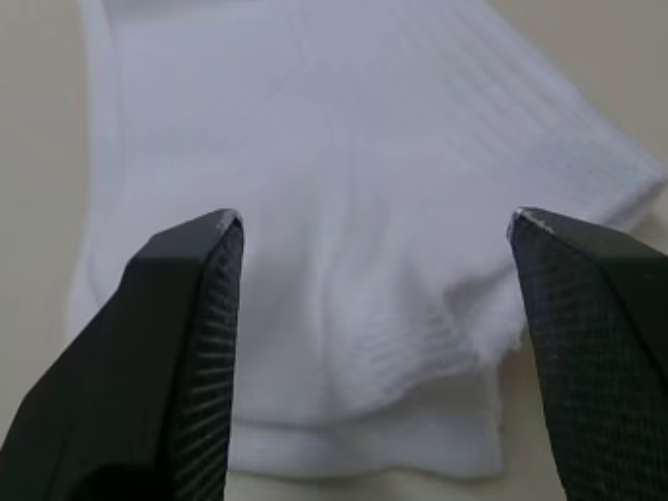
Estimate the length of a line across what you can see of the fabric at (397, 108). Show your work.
Actual span ~ 10.7 cm
Edge pixels: (93, 118), (585, 102)
Apparent span = sqrt((585 - 93)**2 + (118 - 102)**2) = 492 px
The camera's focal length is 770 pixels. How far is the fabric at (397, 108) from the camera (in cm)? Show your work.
Distance = focal length * actual span / apparent span = 770 * 10.7 / 492 = 16.7 cm
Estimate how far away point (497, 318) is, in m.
0.121
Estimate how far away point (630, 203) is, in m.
0.136
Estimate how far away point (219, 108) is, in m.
0.165
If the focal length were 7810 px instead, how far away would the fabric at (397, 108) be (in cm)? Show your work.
Distance = focal length * actual span / apparent span = 7810 * 10.7 / 492 = 169.9 cm
